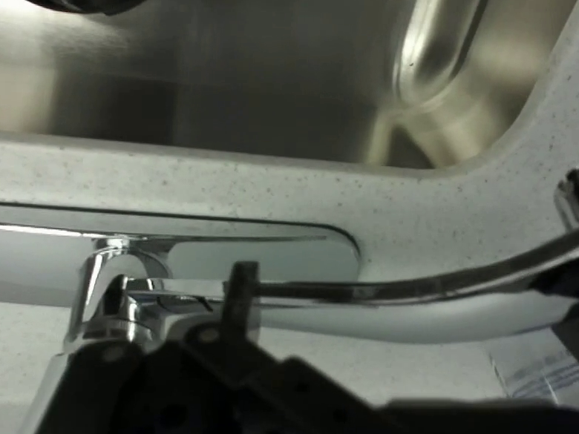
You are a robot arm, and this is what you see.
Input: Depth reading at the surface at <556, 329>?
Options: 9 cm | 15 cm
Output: 15 cm
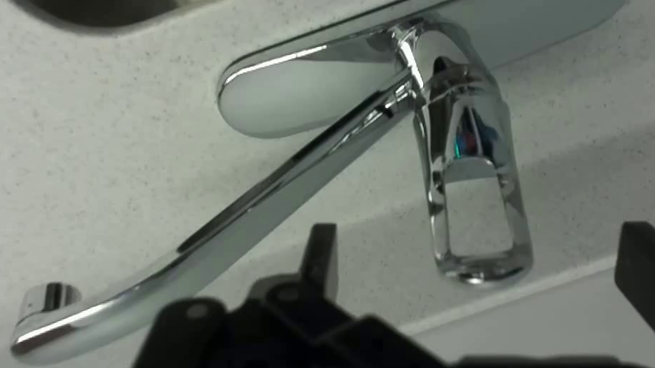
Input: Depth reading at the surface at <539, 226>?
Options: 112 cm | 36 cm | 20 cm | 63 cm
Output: 36 cm
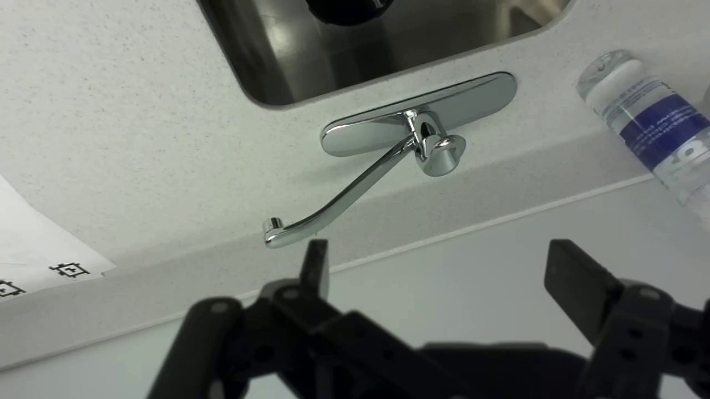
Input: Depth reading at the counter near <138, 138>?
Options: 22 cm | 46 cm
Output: 46 cm
